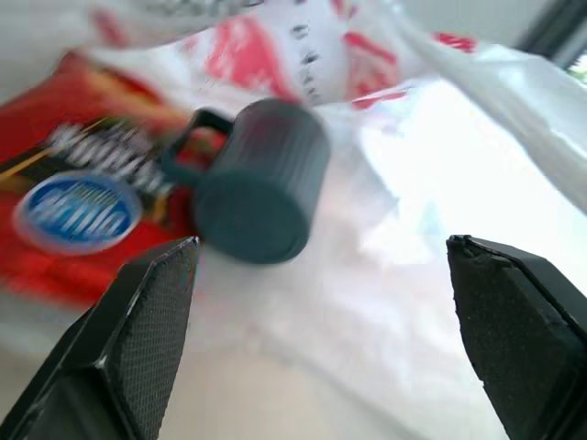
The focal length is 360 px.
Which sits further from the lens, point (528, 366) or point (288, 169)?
Point (288, 169)
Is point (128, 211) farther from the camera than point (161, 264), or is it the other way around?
Point (128, 211)
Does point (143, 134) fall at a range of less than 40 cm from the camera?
Yep
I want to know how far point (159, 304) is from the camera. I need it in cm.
7.3 cm
